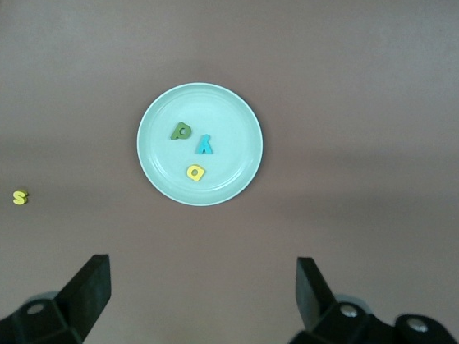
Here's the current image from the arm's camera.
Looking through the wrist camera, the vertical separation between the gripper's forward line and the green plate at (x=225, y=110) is 7.9 cm up.
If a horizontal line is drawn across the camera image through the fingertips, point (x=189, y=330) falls below it.
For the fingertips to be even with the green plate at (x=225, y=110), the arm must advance 35.4 cm.
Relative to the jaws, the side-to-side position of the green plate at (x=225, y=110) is 1.2 cm right.
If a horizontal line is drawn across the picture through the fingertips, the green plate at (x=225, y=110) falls above it.
